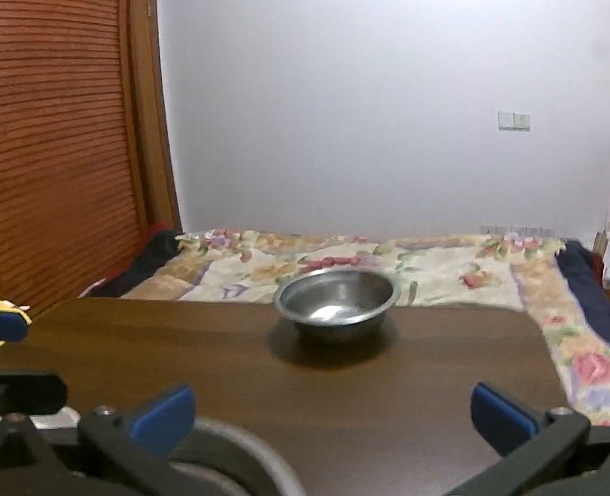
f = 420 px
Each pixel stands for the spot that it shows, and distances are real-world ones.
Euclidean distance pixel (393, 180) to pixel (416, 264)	3.0 feet
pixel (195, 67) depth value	6.9 feet
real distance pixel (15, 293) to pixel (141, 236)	1.8 feet
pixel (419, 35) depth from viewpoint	5.7 feet
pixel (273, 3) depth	6.1 feet
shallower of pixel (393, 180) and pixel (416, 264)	pixel (416, 264)
